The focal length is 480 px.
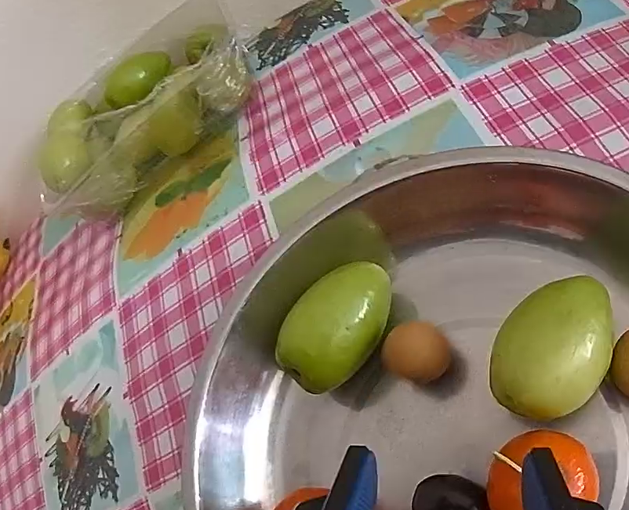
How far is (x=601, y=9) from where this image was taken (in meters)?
0.228

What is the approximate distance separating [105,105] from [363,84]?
0.663 feet

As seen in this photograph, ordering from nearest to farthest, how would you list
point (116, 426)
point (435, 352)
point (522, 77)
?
point (435, 352), point (522, 77), point (116, 426)

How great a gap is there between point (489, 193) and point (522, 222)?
0.061ft

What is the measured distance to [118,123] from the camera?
0.314 meters

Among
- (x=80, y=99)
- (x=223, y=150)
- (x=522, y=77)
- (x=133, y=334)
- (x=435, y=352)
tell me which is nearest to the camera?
(x=435, y=352)

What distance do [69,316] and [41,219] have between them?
179 mm

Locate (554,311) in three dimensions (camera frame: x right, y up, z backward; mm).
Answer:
(76, -17, -140)

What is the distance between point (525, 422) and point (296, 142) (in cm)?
19.9

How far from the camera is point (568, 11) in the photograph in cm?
23.7

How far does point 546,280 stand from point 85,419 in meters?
0.290

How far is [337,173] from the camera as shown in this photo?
257 mm

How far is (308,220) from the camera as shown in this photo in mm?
209

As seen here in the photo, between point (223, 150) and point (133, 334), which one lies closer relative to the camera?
point (133, 334)

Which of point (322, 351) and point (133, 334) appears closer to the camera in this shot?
point (322, 351)

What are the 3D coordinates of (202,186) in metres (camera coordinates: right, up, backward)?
(-0.074, 0.045, -0.310)

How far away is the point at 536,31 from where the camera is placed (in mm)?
240

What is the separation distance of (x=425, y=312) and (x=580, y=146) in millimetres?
108

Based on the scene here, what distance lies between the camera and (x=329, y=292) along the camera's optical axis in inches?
7.40

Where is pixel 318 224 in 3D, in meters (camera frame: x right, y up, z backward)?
(0.002, 0.013, -0.205)

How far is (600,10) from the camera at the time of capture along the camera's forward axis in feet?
0.748

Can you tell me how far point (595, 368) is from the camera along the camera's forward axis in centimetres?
12.8
